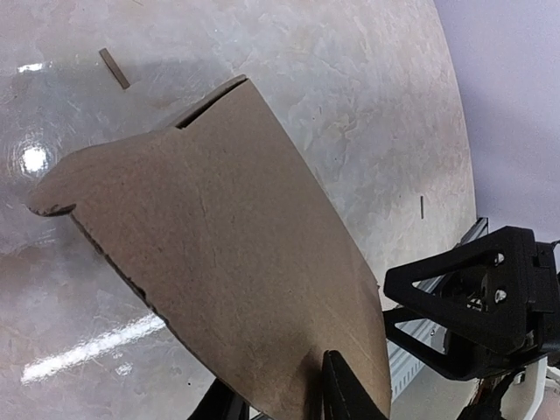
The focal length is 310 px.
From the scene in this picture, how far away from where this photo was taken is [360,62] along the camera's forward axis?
29.9 cm

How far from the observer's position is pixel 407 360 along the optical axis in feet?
1.213

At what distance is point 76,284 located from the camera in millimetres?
146

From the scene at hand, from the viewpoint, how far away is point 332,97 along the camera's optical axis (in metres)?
0.269

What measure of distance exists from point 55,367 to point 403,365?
398 mm

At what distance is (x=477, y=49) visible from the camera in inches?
18.95

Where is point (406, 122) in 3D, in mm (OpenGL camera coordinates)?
(156, 109, -354)

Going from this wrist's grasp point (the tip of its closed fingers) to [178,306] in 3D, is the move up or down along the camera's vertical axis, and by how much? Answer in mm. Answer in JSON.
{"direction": "up", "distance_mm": 30}

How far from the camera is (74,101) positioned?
0.142m

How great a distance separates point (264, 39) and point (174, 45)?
7.8cm

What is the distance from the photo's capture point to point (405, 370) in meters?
0.367

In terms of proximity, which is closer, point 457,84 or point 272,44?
point 272,44

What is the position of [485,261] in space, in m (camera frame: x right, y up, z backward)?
(0.111, -0.027, -0.141)

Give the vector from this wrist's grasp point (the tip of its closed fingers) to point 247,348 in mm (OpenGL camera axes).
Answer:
(-10, 16, 22)

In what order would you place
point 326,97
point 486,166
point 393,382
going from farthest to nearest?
point 486,166, point 393,382, point 326,97

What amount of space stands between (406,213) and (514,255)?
23.1cm

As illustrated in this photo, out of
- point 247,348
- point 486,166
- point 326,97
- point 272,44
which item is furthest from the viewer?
point 486,166

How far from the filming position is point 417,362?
1.285 feet

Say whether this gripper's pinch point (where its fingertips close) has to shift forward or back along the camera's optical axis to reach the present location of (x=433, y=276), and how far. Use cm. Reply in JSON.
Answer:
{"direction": "forward", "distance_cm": 5.9}

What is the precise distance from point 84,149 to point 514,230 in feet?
0.773

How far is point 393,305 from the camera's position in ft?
1.110

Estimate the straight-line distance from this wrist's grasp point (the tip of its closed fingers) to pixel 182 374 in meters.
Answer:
0.129

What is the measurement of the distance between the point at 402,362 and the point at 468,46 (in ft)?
1.968

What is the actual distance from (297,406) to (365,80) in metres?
0.310

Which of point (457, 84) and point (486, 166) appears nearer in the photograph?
point (457, 84)

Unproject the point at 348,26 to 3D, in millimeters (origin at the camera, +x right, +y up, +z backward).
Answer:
(73, 198, -288)

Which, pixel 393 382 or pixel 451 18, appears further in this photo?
pixel 451 18
